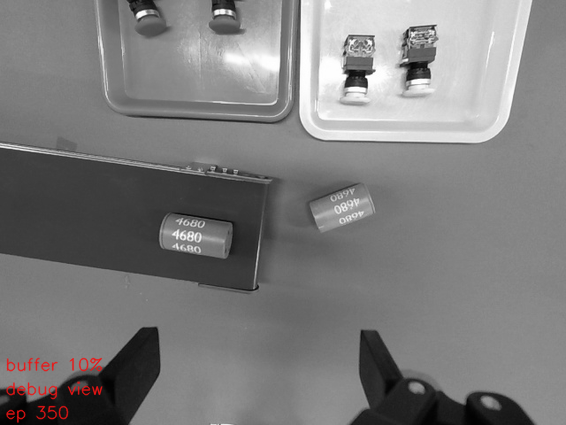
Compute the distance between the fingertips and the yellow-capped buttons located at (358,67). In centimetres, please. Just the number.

36.1

